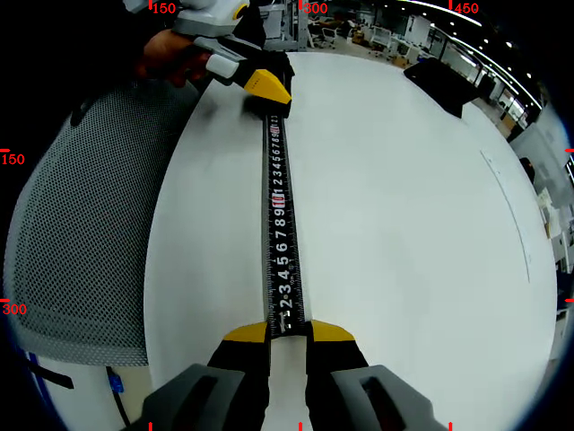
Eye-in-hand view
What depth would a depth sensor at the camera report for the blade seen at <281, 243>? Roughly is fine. 137 mm
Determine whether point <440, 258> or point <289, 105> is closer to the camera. Point <440, 258>
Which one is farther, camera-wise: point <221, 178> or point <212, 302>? Point <221, 178>
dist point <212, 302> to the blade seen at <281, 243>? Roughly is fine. 71 mm
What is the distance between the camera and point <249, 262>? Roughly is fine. 144 mm
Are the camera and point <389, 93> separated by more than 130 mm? Yes
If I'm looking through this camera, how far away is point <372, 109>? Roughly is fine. 230 mm
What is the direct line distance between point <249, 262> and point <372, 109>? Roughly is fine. 275 mm
